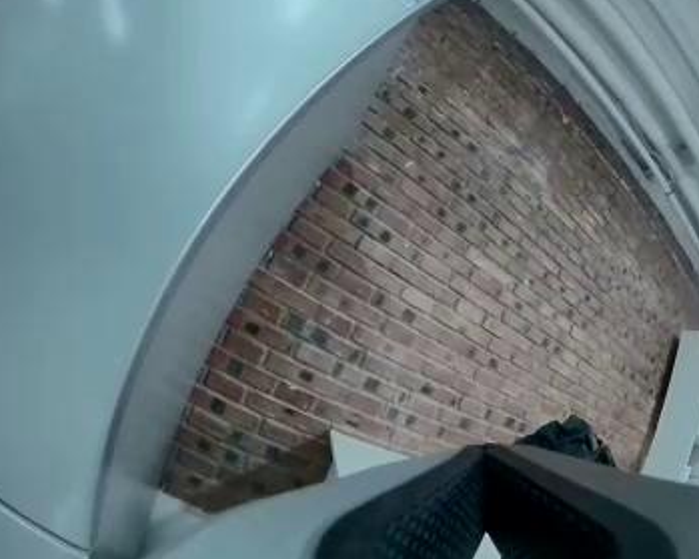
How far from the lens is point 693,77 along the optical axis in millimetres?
702

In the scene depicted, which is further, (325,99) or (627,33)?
(627,33)

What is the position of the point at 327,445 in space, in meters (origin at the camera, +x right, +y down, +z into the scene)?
(-0.092, 0.482, 0.861)

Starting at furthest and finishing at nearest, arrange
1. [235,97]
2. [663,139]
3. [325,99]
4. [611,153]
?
[611,153], [663,139], [325,99], [235,97]

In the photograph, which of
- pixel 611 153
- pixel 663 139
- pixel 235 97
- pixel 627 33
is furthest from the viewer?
pixel 611 153

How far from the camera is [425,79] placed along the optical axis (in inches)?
39.38

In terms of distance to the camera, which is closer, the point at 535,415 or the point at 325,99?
the point at 325,99

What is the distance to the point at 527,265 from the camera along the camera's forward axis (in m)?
1.00

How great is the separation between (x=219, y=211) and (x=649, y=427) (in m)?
2.19

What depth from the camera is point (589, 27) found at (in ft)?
3.12

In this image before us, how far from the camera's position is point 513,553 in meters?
0.07

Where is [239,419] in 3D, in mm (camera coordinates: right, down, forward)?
(-324, 374, 838)

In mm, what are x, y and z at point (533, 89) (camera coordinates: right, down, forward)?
(758, -914, 1082)

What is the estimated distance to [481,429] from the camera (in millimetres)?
923

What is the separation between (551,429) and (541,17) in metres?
1.57

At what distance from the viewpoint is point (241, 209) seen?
1.191 ft

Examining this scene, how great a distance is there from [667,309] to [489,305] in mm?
1438

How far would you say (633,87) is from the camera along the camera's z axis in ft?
3.35

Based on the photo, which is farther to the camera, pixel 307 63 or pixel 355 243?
pixel 355 243

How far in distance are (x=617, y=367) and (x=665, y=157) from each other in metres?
1.18

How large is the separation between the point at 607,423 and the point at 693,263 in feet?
5.01

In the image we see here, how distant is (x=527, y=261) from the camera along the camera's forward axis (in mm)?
1003

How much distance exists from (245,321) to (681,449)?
6.843ft
